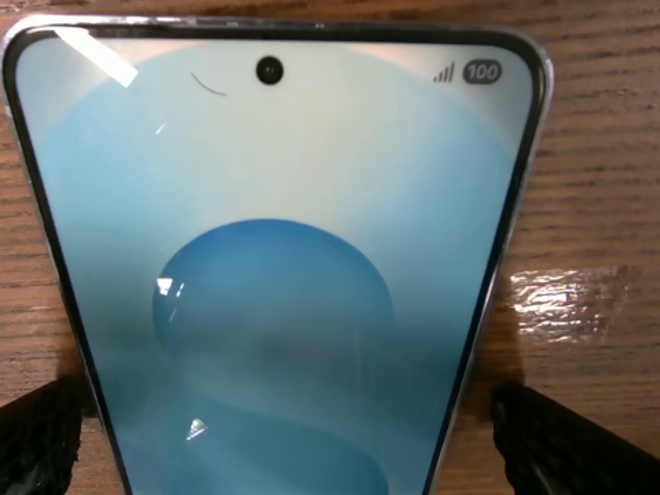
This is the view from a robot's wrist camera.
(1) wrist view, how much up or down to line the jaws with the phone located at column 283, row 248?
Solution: 1.6 inches up
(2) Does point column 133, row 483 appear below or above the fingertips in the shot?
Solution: below
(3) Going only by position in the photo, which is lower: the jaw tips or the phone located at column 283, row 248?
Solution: the jaw tips
